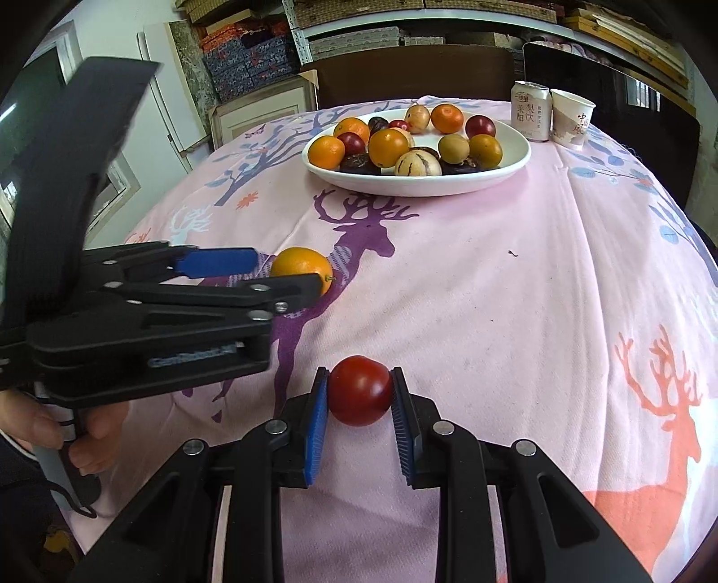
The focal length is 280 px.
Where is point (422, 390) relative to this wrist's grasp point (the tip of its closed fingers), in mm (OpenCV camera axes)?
(30, 6, 4)

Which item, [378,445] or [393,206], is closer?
[378,445]

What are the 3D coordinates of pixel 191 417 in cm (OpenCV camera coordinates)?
(-10.8, 7.2, 14.3)

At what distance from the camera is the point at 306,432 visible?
77 millimetres

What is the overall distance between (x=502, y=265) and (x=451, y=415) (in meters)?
0.11

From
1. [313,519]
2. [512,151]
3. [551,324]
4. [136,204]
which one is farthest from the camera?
[136,204]

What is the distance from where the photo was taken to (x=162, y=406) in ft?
0.49

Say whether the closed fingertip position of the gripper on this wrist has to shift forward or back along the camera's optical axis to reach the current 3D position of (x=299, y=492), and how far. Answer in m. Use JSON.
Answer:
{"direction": "back", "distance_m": 0.019}

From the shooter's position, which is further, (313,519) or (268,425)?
(313,519)

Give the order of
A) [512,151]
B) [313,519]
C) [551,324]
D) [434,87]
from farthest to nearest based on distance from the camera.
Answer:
[434,87]
[512,151]
[551,324]
[313,519]

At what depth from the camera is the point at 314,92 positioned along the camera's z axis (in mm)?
913

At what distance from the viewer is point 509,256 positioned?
6.81 inches

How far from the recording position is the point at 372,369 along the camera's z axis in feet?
0.37

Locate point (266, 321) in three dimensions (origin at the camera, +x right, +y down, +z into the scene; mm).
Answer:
(-29, 5, 83)

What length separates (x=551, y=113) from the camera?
0.25m

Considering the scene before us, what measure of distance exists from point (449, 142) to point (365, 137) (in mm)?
133

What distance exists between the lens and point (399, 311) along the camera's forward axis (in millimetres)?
164

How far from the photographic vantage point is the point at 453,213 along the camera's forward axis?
0.687 ft

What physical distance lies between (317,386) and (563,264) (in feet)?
0.60

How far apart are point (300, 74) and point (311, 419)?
4.345 feet

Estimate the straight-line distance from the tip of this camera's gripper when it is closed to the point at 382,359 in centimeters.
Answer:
2.3

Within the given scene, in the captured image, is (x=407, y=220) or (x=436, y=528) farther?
(x=407, y=220)

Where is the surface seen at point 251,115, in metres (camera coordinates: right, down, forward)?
(-0.529, -0.925, 1.038)

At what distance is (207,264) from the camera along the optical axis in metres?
0.15

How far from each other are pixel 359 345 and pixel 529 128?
39.3cm

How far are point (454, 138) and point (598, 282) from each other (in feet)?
0.53

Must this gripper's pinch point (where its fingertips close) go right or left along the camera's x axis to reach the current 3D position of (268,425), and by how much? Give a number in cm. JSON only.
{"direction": "left", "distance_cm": 3.0}
